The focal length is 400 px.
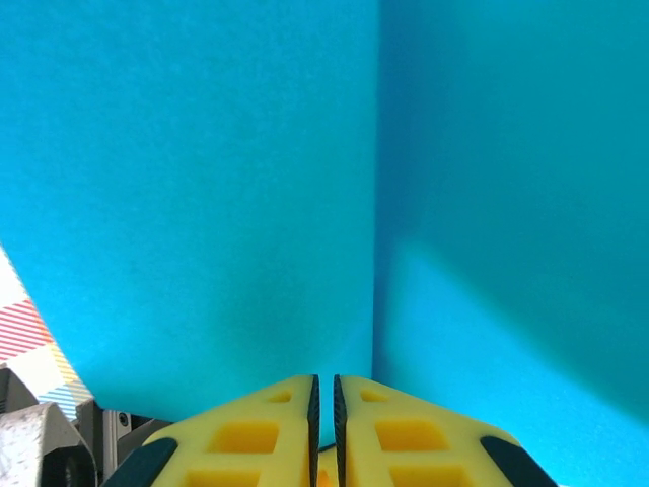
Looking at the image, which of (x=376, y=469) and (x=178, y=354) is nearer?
(x=376, y=469)

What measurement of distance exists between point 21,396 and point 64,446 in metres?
0.02

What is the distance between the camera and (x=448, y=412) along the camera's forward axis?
70 millimetres

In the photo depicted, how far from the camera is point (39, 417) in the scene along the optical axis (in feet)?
0.28

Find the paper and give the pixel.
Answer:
(203, 203)

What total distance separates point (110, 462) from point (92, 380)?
7.8 cm

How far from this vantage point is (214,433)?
0.218ft

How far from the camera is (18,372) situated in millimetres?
623

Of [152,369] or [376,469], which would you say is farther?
[152,369]

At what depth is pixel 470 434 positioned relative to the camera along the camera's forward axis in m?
0.06

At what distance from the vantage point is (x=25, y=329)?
615 mm

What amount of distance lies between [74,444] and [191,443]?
2.70 inches

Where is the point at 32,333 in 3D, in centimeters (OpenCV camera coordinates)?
(-45.2, 13.9, 62.2)

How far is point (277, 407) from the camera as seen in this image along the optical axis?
73 mm

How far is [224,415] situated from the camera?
0.231ft

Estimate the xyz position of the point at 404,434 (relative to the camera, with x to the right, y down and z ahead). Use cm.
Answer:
(1.5, 3.3, 7.0)

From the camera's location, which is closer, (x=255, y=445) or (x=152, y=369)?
(x=255, y=445)
